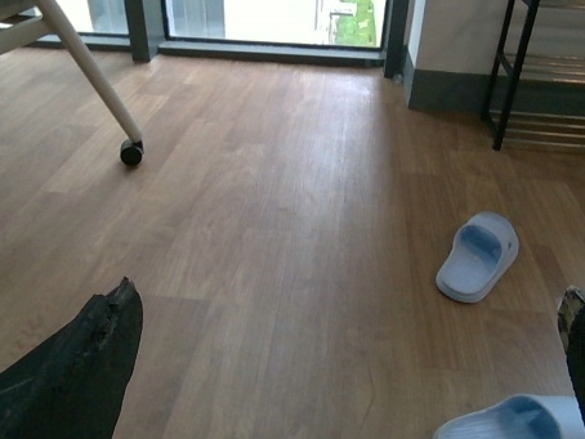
Does the surface at 62,148 sit beyond the 2.2 metres mark from the camera?
Answer:
No
Tell me: the surface at 300,282 or the surface at 147,31, which is nearer the camera?
Answer:
surface at 300,282
Can you see whether the surface at 450,131 or the surface at 188,345 is farther from the camera?
Answer:
surface at 450,131
